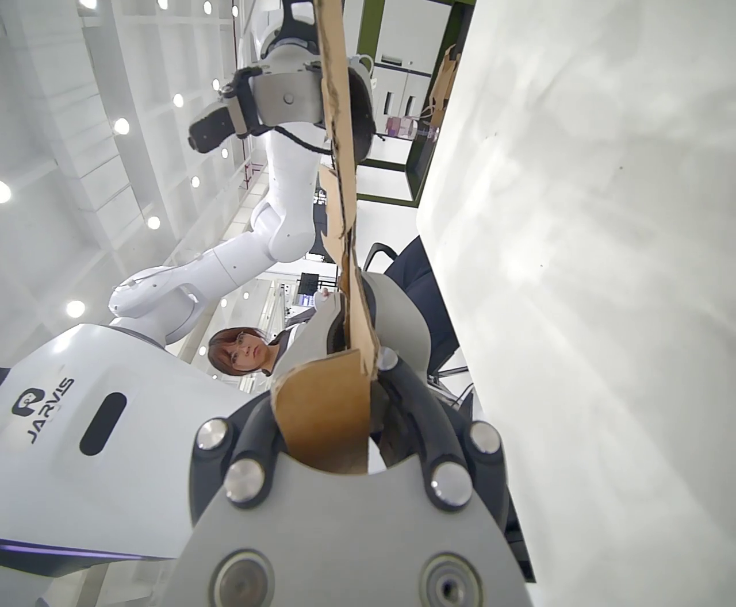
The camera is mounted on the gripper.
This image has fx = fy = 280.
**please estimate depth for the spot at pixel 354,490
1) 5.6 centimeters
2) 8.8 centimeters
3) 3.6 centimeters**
1)

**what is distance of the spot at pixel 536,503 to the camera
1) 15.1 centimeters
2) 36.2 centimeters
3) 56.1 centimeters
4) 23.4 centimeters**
4)

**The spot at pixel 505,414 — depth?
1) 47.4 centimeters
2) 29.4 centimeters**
2)

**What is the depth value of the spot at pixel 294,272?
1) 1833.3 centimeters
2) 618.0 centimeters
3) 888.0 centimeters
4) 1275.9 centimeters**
2)

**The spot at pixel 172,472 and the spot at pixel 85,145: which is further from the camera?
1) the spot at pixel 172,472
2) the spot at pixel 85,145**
2)

